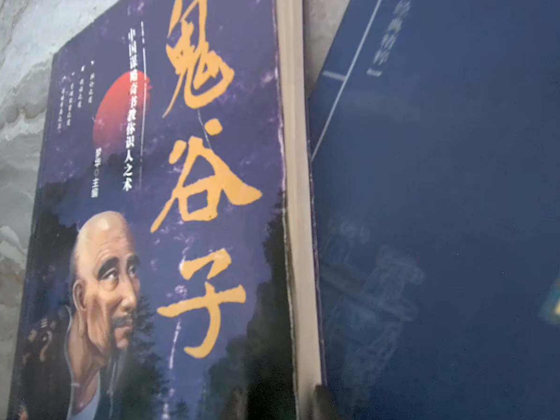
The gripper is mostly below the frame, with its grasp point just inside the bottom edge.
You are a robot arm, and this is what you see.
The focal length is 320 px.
Question: Quick sanity check: is the navy book at (483, 240) closer than 20 centimeters to the end effector tips?
(A) No
(B) Yes
Answer: (B)

